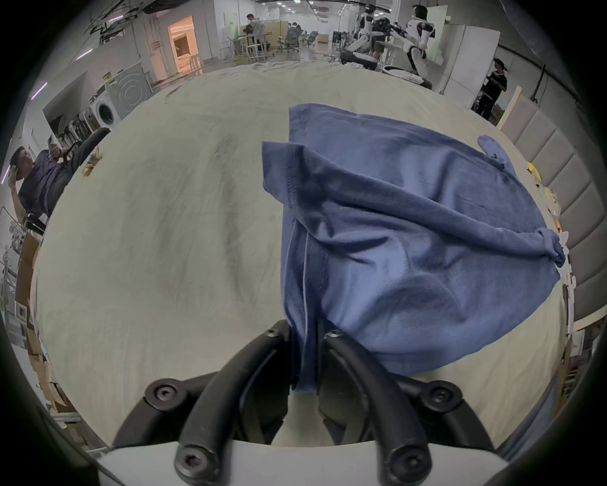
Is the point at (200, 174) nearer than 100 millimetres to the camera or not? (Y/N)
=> N.
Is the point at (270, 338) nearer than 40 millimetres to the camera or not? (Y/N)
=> N.
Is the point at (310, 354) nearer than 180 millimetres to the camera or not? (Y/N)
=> Y.
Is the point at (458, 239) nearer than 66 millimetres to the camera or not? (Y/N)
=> N.
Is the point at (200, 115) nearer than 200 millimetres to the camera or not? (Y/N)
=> N.
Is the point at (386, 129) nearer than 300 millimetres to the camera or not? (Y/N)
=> Y.
